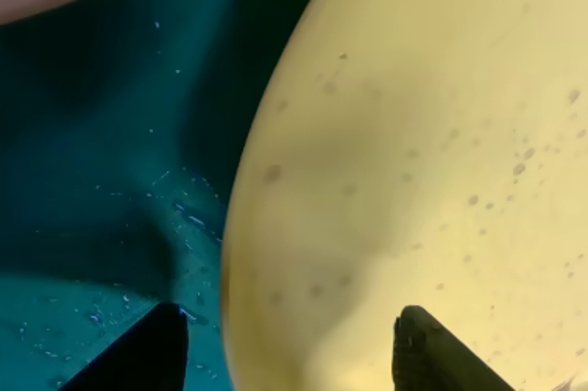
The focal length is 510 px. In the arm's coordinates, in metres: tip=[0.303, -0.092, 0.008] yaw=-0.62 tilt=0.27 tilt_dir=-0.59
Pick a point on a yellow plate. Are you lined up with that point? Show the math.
Yellow plate: at (501, 176)
Where the gripper would land: (266, 276)
Error right in the image ≈ 0.060 m
Error up in the image ≈ 0.014 m
Image right, in the arm's axes = (cos(yaw), sin(yaw)) = (cos(-0.62), sin(-0.62)) = (0.814, -0.581)
Image up, in the arm's axes = (-sin(yaw), cos(yaw)) = (0.581, 0.814)
Move = error right × image right + error up × image up = 0.060 × (0.814, -0.581) + 0.014 × (0.581, 0.814) = (0.057, -0.023) m
New position = tip + move = (0.303, -0.092) + (0.057, -0.023) = (0.360, -0.115) m
Length of the move = √(0.057² + (-0.023)²) = 0.061 m
Lined up (within 0.02 m)? 0.061 ≥ 0.02, so no
